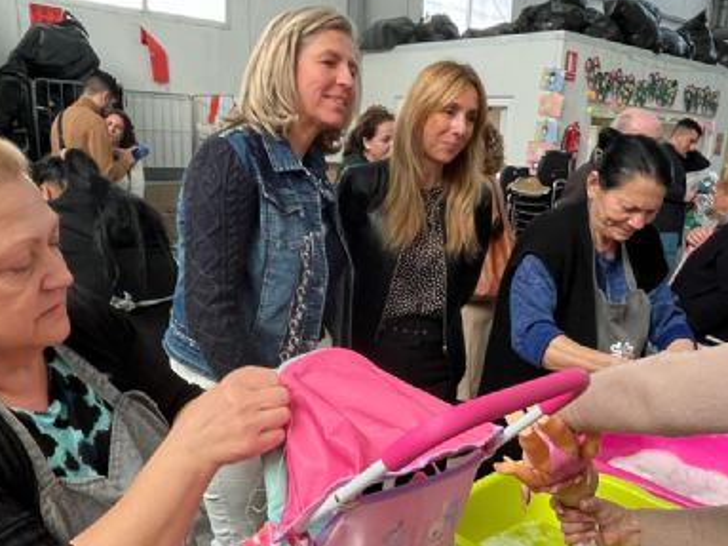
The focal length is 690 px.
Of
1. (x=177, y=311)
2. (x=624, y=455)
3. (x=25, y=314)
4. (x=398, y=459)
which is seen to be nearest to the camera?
(x=398, y=459)

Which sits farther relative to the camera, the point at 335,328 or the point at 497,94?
the point at 497,94

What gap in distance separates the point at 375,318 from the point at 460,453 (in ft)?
4.73

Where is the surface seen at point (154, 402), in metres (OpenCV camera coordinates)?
(-0.37, 0.23, 1.25)

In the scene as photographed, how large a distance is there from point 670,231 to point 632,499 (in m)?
3.36

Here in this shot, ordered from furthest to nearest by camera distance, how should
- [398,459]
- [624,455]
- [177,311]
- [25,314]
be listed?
[177,311]
[624,455]
[25,314]
[398,459]

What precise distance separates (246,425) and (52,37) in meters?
5.84

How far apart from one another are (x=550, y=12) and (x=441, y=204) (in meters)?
5.48

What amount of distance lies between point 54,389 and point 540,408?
0.73 m

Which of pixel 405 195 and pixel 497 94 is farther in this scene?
pixel 497 94

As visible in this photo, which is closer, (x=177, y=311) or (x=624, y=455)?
(x=624, y=455)

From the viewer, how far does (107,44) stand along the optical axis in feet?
22.1

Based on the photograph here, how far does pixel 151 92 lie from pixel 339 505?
6966 millimetres

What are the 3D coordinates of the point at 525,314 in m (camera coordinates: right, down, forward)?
(0.47, 0.12, 1.97)

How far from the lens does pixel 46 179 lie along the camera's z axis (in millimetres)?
2995

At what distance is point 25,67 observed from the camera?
5.77 meters

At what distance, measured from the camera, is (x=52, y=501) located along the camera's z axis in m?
0.93

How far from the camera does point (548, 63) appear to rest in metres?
6.77

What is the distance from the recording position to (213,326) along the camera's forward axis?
1.79m

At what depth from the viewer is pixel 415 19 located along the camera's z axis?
8.99 metres

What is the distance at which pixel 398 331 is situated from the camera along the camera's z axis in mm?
2274

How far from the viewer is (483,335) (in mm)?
3110

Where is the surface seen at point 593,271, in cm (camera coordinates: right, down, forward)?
(67, 0, 198)
